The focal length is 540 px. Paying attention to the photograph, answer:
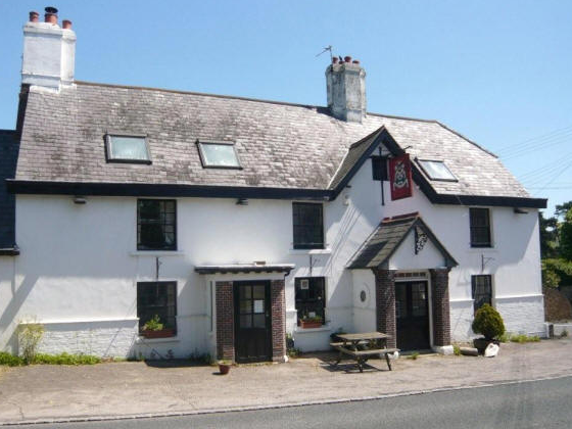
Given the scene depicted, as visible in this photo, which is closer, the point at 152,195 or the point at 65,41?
the point at 152,195

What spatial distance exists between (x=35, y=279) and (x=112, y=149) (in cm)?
447

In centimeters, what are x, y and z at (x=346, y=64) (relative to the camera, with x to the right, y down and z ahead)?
(254, -626, 2278)

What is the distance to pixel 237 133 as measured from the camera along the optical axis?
19364mm

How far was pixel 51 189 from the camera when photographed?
1487cm

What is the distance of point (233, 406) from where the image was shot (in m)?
10.7

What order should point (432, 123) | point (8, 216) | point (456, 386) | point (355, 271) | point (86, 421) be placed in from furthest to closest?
point (432, 123), point (355, 271), point (8, 216), point (456, 386), point (86, 421)

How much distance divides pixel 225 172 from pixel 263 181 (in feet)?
4.09

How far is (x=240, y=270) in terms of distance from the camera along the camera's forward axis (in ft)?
50.5

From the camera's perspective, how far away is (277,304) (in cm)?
1588

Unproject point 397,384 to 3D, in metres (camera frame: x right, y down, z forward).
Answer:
(2.65, 4.03, 12.92)

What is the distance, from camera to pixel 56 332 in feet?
48.2

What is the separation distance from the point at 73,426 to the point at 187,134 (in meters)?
11.2

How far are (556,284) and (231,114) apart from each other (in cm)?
2278

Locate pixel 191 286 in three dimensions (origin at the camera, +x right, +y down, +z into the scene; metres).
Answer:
(-2.83, 2.16, 16.21)

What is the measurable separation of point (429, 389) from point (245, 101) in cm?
1351

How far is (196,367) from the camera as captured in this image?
14867 millimetres

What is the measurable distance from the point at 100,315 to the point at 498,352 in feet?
40.9

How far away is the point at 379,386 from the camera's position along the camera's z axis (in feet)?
41.6

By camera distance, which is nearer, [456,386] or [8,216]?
[456,386]

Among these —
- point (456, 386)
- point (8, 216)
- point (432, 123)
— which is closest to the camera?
point (456, 386)

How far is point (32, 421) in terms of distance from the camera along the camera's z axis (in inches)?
368
